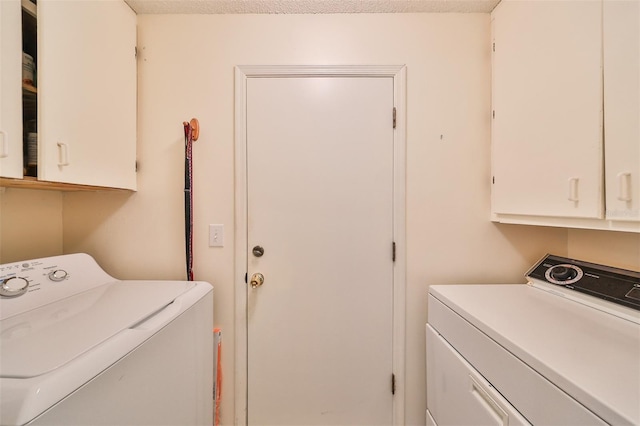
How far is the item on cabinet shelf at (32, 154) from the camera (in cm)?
84.6
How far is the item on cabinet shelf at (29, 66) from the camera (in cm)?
85.1
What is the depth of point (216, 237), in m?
1.24
